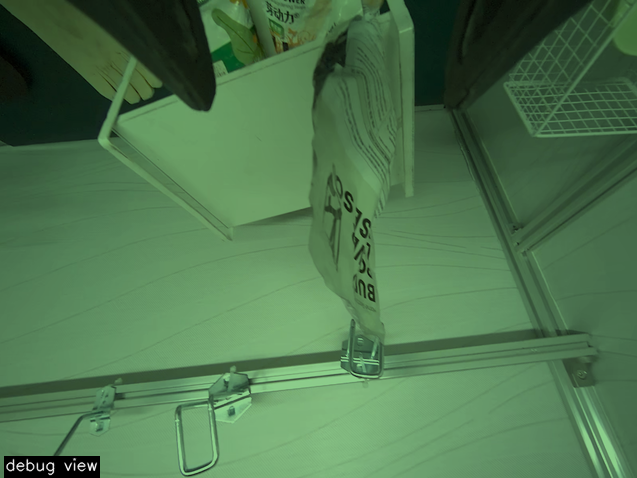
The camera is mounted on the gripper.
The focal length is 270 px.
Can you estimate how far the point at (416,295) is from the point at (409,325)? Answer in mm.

54 millimeters.

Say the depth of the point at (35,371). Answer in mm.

465 millimeters.

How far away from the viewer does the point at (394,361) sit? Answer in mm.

396 millimeters.

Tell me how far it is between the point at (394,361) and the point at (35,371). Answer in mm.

597 millimeters.

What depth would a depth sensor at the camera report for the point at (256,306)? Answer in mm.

485 millimeters.

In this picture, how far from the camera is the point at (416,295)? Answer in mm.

475 millimeters.

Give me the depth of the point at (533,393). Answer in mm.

398 millimeters.

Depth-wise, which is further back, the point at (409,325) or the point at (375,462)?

The point at (409,325).

